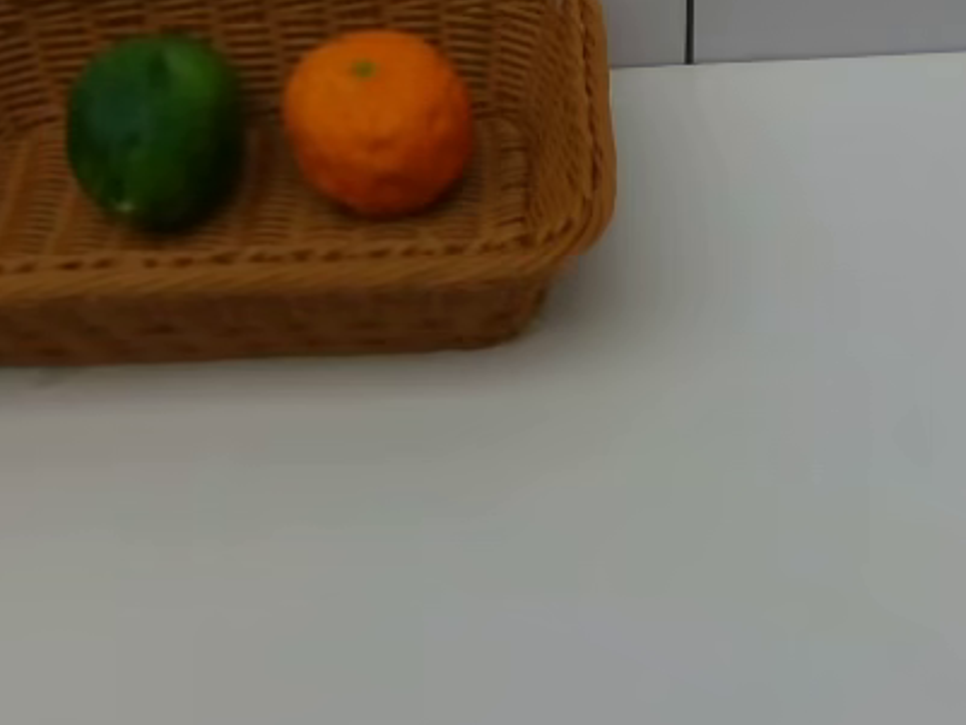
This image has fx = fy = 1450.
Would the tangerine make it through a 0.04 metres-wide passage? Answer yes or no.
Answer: no
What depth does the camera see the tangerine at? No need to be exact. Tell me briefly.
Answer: It's 0.55 metres away.
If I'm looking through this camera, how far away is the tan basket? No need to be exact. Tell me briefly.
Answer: I'd estimate 0.51 metres.
